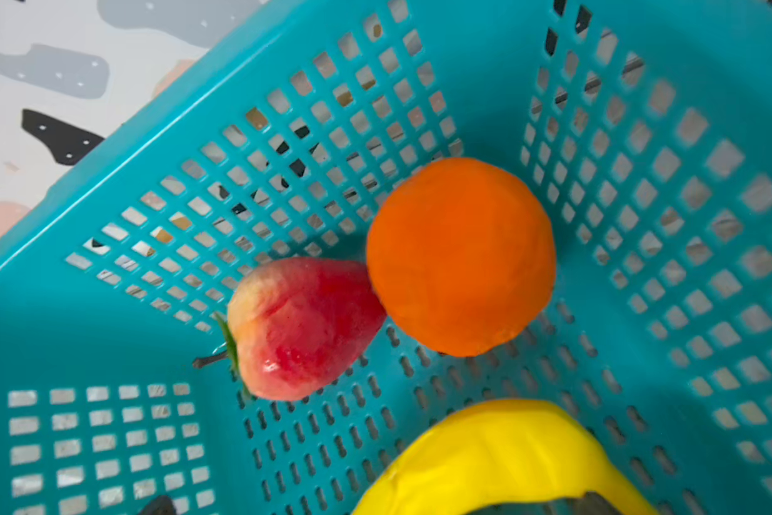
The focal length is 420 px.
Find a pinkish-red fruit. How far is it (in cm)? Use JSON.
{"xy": [297, 326], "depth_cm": 17.2}
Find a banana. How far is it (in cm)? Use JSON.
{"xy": [468, 464], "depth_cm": 14.7}
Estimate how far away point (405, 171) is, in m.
0.20
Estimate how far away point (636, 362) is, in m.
0.16
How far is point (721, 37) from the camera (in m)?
0.09
